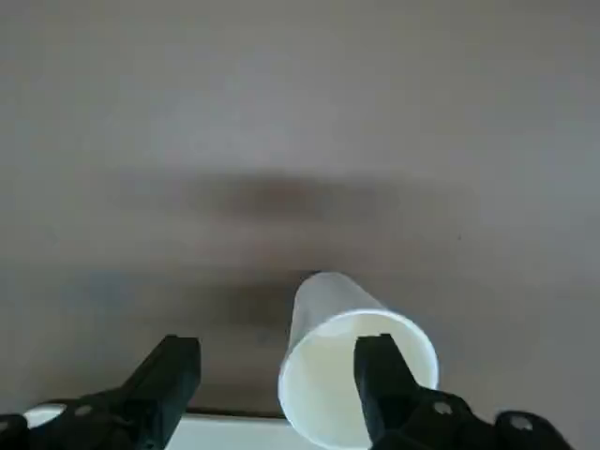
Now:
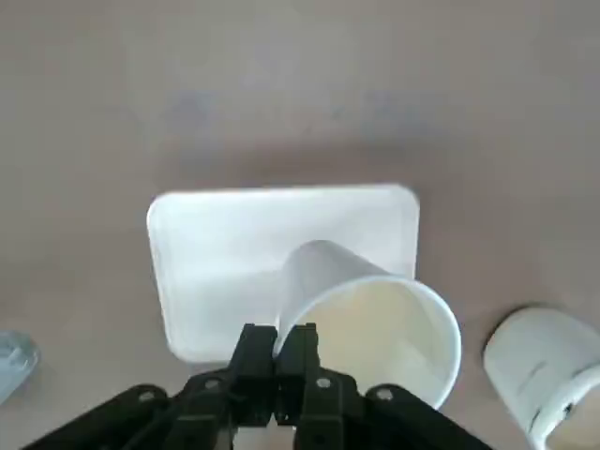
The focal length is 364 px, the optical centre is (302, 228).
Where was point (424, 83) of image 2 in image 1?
[418, 304]
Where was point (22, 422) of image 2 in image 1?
out of view
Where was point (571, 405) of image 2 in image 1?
out of view
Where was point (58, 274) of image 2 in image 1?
out of view
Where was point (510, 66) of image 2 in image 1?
[524, 297]
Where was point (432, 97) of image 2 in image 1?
[427, 321]
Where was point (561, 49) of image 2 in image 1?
[582, 287]
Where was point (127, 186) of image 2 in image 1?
out of view
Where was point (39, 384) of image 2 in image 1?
out of view
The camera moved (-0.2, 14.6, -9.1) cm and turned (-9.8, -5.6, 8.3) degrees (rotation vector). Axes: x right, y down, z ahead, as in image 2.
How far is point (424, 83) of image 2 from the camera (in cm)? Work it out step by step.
Match in image 1: (418, 304)
Lens distortion: small
Without the rotation = (418, 304) rotated by (9.8, 5.6, -8.3) degrees = (462, 222)
Disparity in y = 222 − 83 = 139 px
Pixels from centre = 222 − 228 = -6 px
Depth = (focal length × move down − pixels from centre × move ahead) / disparity = (364 × 14.6 − (-6) × (-9.1)) / 139 = (5314.4 − 54.6) / 139 = 5259.8 / 139 = 37.8 cm
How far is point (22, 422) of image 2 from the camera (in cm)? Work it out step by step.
Match in image 1: out of view, so can't triangulate
Depth ≈ 49.7 cm
